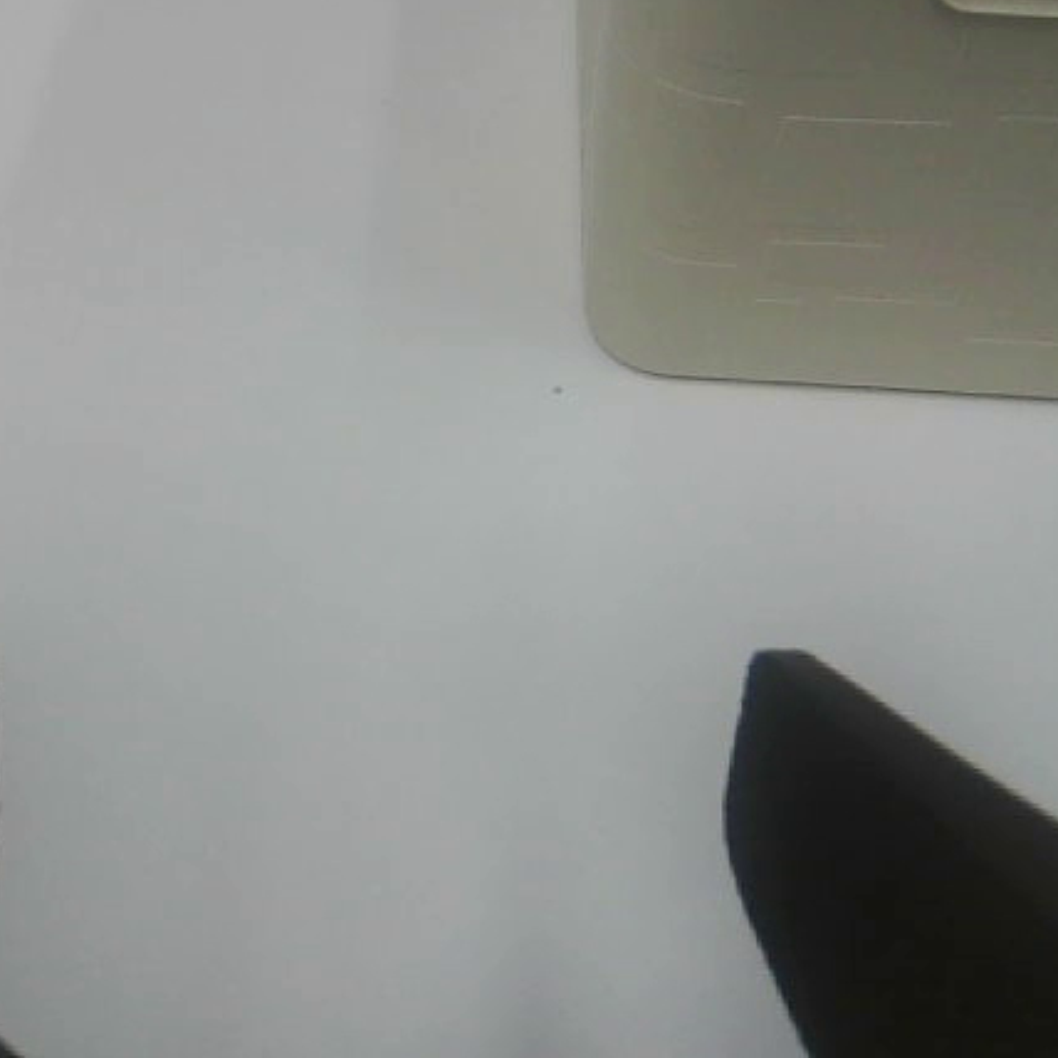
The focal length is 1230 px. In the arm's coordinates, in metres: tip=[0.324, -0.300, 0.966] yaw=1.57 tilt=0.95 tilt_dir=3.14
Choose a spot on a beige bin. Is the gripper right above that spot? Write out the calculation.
Beige bin: pixel (868, 147)
Going straight down, the gripper lands: below the picture
Gap right in the picture ≈ 0.153 m
Gap up in the picture ≈ 0.225 m
Picture right, in the arm's axes = (cos(yaw), sin(yaw)) = (cos(1.57), sin(1.57)) = (0.001, 1.000)
Picture up, in the arm's axes = (-sin(yaw), cos(yaw)) = (-1.000, 0.001)
Move = gap right * picture right + gap up * picture up = 0.153 * (0.001, 1.000) + 0.225 * (-1.000, 0.001) = (-0.225, 0.153) m
Goal = tip + move = (0.324, -0.300) + (-0.225, 0.153) = (0.099, -0.147) m
Length of the move = sqrt((-0.225)^2 + 0.153^2) = 0.272 m
Lined up (within 0.02 m)? 0.272 >= 0.02, so no
